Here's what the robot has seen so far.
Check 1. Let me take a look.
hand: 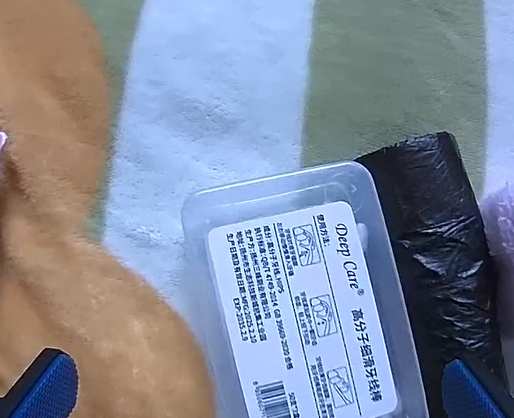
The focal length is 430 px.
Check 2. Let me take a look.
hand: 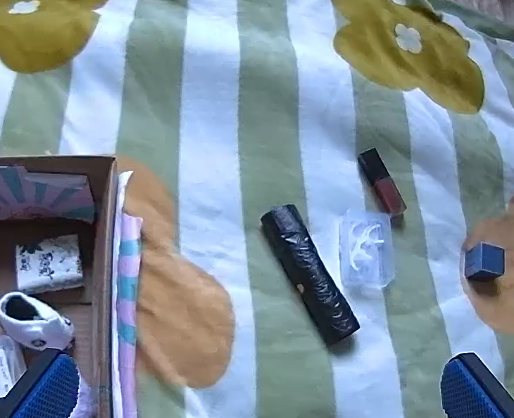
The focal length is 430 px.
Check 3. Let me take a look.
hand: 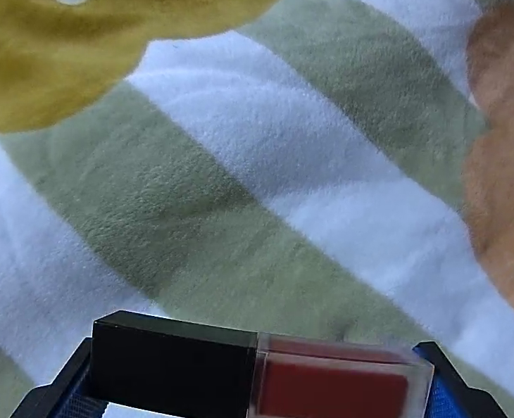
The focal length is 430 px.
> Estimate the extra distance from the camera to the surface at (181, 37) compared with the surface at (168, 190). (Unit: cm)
Approximately 3.6 centimetres
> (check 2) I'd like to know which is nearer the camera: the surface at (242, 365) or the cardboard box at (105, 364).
The cardboard box at (105, 364)
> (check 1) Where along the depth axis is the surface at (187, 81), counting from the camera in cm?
Approximately 15.2 centimetres
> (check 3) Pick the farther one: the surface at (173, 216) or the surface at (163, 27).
The surface at (163, 27)
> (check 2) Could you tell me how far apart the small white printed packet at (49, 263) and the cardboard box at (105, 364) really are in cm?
Approximately 14.5 centimetres
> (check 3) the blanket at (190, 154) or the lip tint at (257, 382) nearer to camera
The lip tint
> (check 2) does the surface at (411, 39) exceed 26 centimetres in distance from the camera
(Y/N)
Y
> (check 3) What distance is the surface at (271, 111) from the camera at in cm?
Approximately 21.9 centimetres
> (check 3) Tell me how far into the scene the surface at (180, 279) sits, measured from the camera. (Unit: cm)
Approximately 20.0 centimetres
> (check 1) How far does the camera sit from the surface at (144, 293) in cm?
Approximately 14.2 centimetres
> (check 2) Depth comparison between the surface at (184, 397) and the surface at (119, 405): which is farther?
The surface at (184, 397)
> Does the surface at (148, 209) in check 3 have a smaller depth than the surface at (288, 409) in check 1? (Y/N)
N
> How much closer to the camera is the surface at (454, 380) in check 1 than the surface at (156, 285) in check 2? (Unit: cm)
29.9 centimetres
